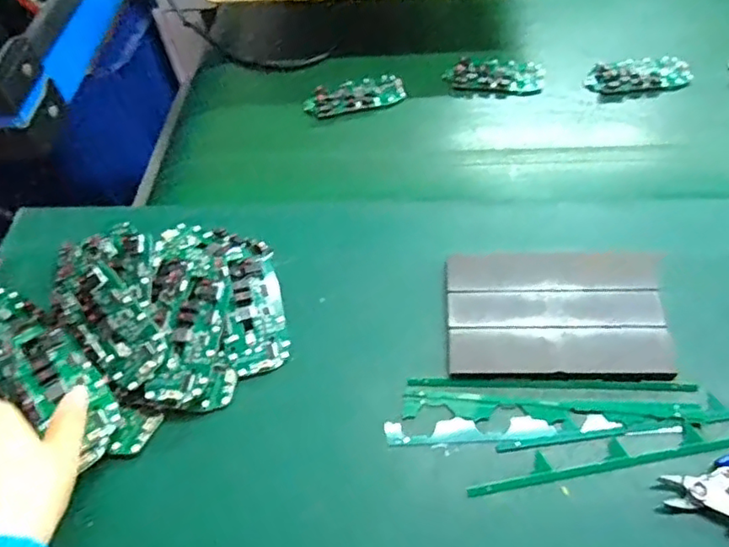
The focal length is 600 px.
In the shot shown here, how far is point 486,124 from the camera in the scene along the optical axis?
0.576m

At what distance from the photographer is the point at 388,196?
541 millimetres

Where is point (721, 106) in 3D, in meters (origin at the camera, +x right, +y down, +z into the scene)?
(0.349, -0.163, 0.573)

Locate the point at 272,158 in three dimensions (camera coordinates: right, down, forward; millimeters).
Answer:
(-85, -107, 563)

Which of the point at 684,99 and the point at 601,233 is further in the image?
the point at 684,99

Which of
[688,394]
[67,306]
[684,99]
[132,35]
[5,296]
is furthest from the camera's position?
[132,35]

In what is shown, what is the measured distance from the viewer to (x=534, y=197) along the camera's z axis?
525mm

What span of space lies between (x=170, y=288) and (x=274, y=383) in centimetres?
10.1

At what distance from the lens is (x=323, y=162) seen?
556mm

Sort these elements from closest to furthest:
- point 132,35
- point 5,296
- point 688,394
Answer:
1. point 688,394
2. point 5,296
3. point 132,35

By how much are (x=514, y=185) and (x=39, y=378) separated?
0.395 metres

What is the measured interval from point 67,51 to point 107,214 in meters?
0.191

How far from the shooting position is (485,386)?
1.321ft

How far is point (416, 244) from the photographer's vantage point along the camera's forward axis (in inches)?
20.25

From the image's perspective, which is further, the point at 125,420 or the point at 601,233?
the point at 601,233

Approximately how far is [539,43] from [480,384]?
437 mm

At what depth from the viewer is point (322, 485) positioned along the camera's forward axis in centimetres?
39.8

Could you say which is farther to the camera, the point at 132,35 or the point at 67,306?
the point at 132,35

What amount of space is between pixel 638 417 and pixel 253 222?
0.330 meters

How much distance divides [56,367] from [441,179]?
341mm

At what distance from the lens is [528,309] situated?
0.426m

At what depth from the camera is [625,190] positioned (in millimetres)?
517

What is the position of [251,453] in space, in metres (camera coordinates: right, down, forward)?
(-0.075, 0.120, 0.407)
